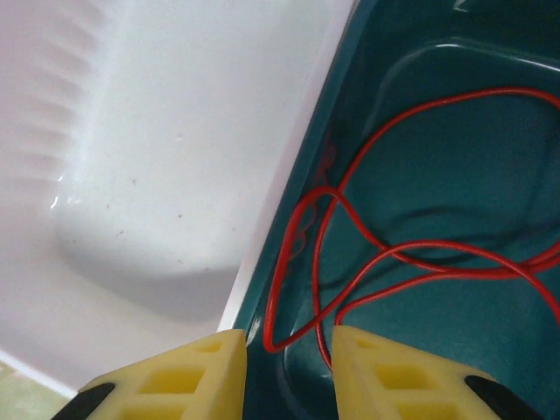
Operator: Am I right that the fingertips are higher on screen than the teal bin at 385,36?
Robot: no
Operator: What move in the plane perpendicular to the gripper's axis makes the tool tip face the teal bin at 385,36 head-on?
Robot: right: 4.2cm; up: 7.9cm
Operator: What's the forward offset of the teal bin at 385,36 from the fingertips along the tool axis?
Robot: 9.4cm
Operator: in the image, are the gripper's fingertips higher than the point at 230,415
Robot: yes
